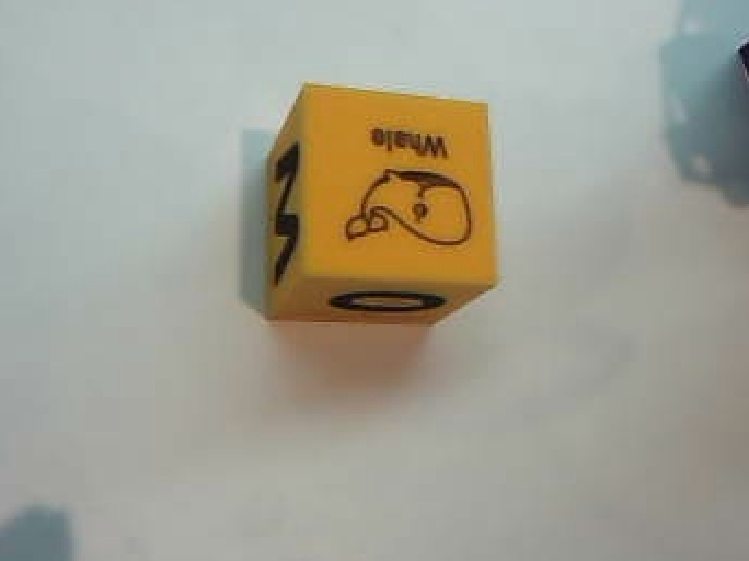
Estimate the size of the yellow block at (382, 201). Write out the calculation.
Actual span ≈ 6.4 cm
Endpoints: (382, 93), (382, 321)
Span in pixels = 321 - 93 = 228 px
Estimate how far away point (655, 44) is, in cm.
35.8
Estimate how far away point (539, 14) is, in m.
0.345
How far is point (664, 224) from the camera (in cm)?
33.4
